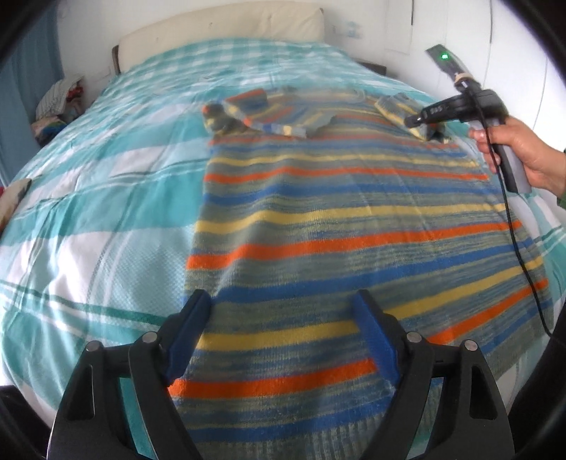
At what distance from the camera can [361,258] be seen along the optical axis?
12.7cm

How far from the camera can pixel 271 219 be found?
0.147 m

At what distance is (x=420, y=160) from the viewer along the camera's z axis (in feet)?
0.672

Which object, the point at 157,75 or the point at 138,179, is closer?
the point at 138,179

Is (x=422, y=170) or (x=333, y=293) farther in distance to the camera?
(x=422, y=170)

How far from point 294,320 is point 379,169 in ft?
0.525

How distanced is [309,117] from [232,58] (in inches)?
44.56

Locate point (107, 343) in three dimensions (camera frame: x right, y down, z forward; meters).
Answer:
(-0.109, 0.068, 0.092)

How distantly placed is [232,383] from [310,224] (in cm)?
10.7

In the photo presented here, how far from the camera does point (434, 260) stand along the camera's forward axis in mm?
123

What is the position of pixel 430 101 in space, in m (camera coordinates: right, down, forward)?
(0.384, -0.340, 0.384)

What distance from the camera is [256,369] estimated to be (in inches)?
3.56

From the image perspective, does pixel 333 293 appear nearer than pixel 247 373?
No

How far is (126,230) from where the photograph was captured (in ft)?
0.504

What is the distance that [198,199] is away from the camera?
6.80 inches

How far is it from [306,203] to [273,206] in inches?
0.94

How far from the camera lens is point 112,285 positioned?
0.119 metres
